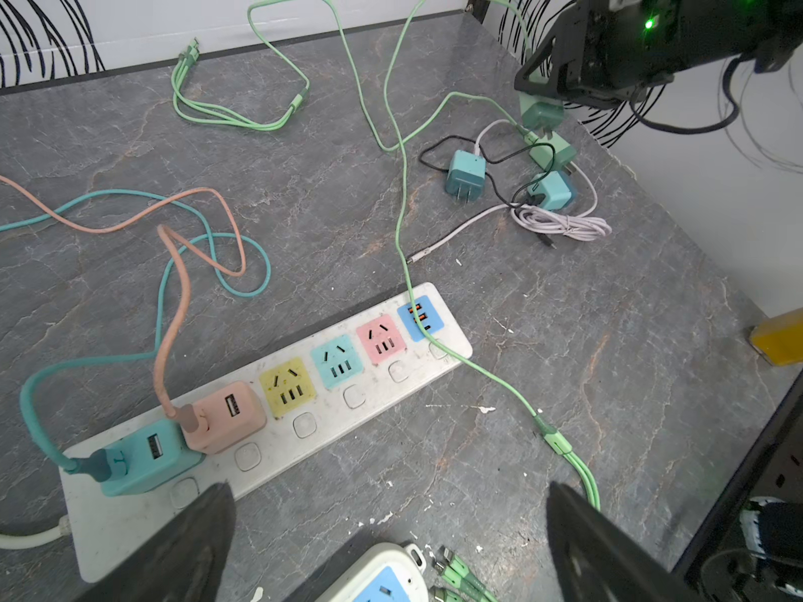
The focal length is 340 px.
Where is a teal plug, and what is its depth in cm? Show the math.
Pixel: (556, 191)
Edge pixels: (536, 203), (570, 181)
Size in the image = sqrt((570 - 536)^2 + (203 - 181)^2) = 40 px
Real size ≈ 4.9 cm
Distance = focal length * real size / size in the image = 340 * 4.9 / 40 = 41.7 cm
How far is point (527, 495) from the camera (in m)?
0.291
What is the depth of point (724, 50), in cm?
23.7
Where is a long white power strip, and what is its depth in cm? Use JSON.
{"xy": [402, 362], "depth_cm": 28.5}
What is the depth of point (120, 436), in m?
0.226
